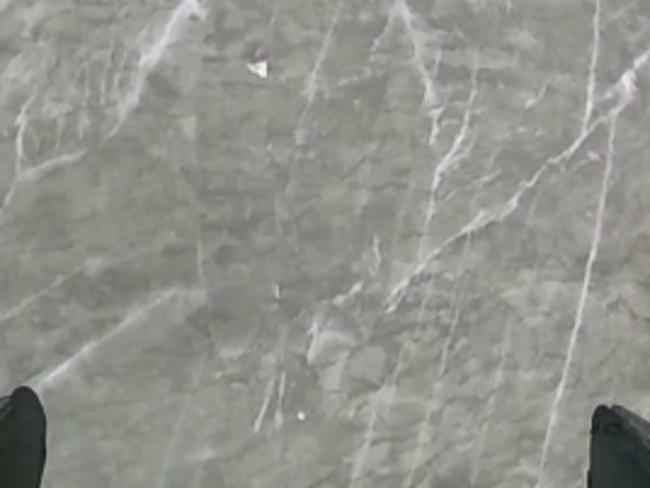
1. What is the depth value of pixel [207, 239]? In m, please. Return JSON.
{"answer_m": 0.416}
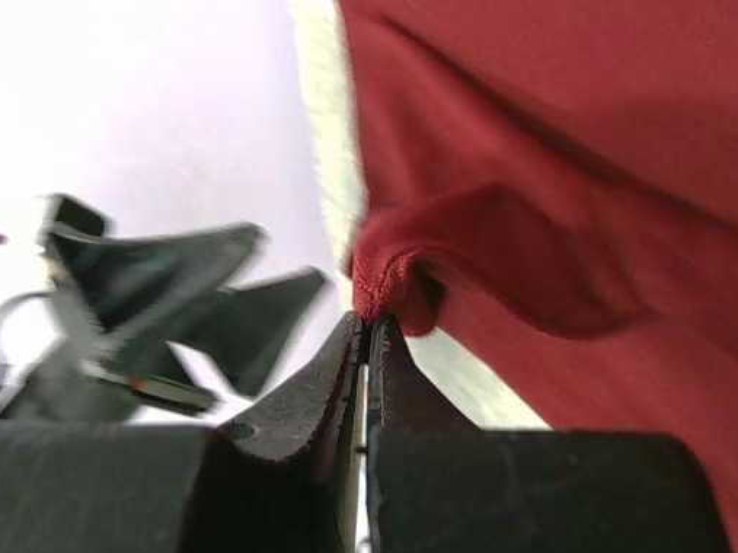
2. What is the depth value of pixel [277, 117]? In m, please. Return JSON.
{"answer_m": 0.496}
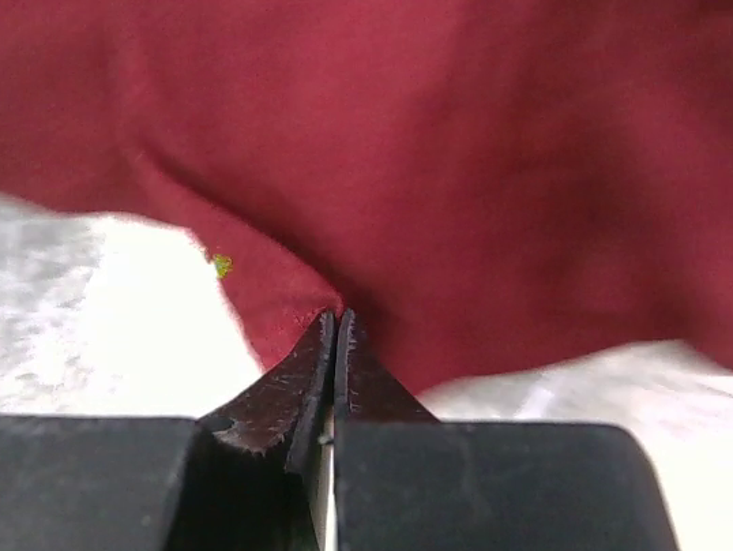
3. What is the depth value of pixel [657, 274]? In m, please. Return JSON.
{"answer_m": 0.171}
